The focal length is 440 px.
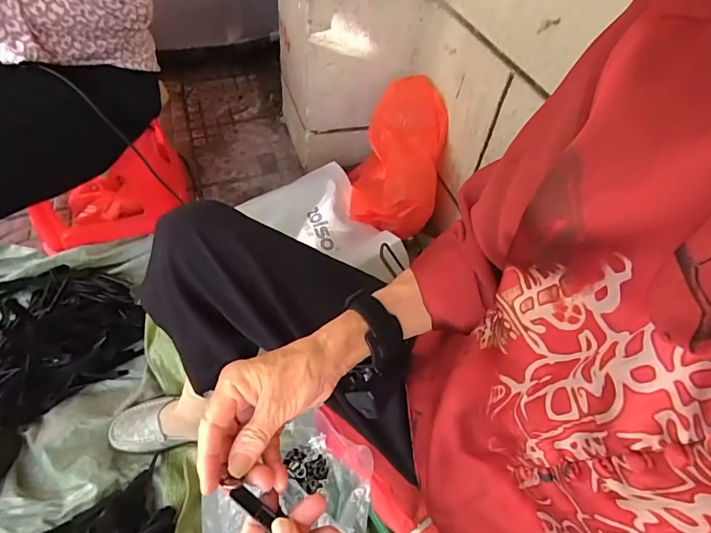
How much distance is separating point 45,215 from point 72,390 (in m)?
0.35

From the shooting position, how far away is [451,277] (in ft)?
1.24

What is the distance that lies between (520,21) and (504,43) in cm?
4.6

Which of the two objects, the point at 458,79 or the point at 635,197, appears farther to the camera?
the point at 458,79

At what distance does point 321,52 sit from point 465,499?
81.2cm

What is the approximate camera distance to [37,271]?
85.6 centimetres

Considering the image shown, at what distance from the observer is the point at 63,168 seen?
0.63 meters

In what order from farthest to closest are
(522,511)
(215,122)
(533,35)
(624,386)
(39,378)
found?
(215,122) → (39,378) → (533,35) → (522,511) → (624,386)

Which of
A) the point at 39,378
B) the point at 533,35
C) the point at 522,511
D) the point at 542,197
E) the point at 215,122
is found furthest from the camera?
the point at 215,122

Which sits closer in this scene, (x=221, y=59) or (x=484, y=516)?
(x=484, y=516)

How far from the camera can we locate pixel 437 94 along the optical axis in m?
0.83

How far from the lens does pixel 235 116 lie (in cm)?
121.9

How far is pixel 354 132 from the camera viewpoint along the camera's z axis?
1035 millimetres

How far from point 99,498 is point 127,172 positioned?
567mm

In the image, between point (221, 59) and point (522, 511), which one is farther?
point (221, 59)

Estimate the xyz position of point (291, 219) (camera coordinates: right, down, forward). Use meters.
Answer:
(-0.133, -0.098, 0.900)

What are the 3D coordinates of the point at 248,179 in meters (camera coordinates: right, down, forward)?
(-0.266, -0.217, 1.080)

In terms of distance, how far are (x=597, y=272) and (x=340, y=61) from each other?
2.594 ft

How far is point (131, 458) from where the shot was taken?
2.241 feet

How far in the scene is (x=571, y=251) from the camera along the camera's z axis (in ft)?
0.77

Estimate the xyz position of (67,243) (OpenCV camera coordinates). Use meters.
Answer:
(-0.576, -0.046, 0.873)

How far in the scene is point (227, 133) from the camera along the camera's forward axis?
118.5cm

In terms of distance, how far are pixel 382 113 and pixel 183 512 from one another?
0.76 m
